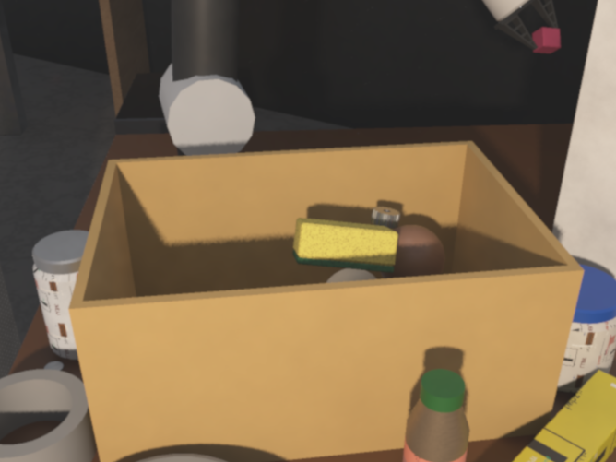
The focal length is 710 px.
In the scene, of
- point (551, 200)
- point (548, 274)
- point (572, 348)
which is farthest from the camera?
point (551, 200)

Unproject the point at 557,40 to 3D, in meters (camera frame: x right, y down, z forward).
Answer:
(0.353, -0.270, 1.014)

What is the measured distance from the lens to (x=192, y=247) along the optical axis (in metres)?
0.773

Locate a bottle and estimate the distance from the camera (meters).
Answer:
(434, 451), 0.487 meters

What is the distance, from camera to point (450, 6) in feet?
8.990

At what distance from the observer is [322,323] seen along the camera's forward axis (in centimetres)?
53.1

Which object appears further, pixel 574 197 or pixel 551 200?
pixel 551 200

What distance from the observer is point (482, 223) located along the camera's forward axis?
724 millimetres

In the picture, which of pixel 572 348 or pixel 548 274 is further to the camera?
pixel 572 348

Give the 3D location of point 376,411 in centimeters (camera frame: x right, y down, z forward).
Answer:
(5.7, 14.9, 58.3)

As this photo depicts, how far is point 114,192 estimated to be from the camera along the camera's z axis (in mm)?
691

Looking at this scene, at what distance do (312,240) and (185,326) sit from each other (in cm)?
15.7

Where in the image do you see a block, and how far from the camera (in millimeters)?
(547, 40), 1010 millimeters

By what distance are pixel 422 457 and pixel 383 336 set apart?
9.6 centimetres

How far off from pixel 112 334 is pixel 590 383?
0.411 meters

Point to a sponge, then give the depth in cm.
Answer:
(344, 245), 63.1 cm

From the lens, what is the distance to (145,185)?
0.731 m

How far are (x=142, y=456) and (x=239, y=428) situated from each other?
82 mm

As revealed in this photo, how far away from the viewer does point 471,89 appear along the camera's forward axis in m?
2.833

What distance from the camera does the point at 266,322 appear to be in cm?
52.4
